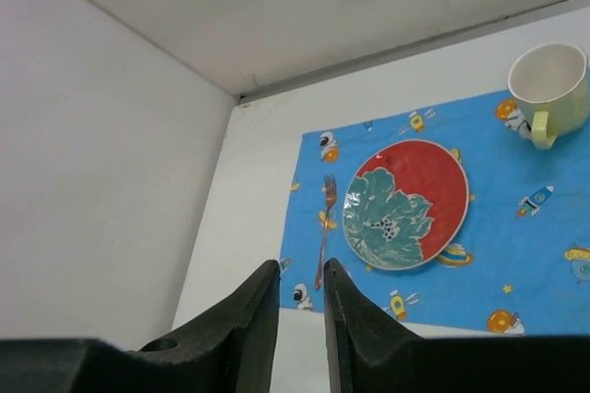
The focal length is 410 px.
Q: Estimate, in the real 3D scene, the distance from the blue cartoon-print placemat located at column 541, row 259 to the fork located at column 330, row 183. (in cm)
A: 38.6 centimetres
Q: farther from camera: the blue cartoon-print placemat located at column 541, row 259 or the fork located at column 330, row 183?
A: the fork
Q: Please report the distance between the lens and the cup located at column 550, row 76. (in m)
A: 0.488 metres
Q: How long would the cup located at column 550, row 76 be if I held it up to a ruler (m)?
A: 0.115 metres
